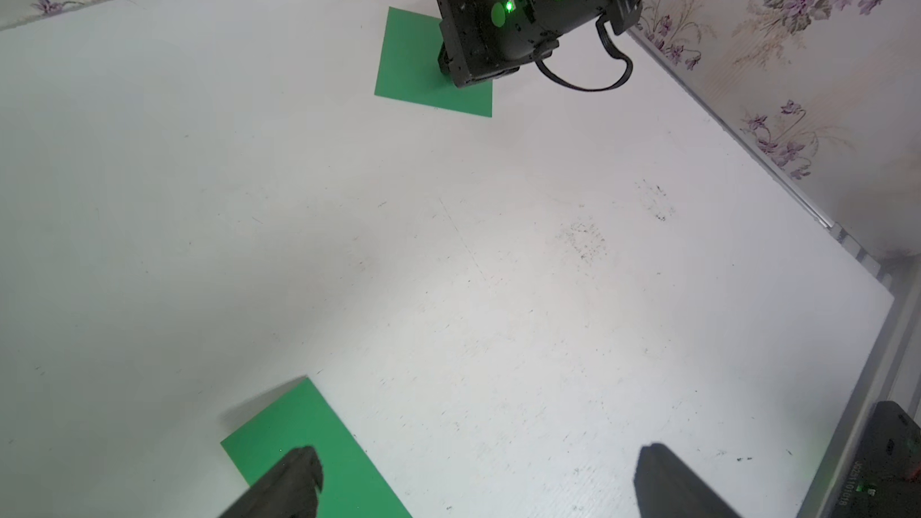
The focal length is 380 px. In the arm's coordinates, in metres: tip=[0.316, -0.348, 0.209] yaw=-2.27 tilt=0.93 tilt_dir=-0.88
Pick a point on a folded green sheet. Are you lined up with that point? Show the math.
Folded green sheet: at (355, 488)
Spot straight below the gripper: (419, 446)
Offset right in the image ≈ -0.040 m
Offset up in the image ≈ -0.023 m
Image right, in the arm's axes = (cos(yaw), sin(yaw)) = (cos(-2.27), sin(-2.27)) = (-0.644, -0.765)
Image up, in the arm's axes = (-sin(yaw), cos(yaw)) = (0.765, -0.644)
Move = offset right × image right + offset up × image up = -0.040 × (-0.644, -0.765) + (-0.023) × (0.765, -0.644) = (0.008, 0.045) m
Target = tip + move = (0.316, -0.348) + (0.008, 0.045) = (0.324, -0.303) m
Length of the move = √(0.008² + 0.045²) = 0.046 m
Lined up (within 0.02 m)? 0.046 ≥ 0.02, so no
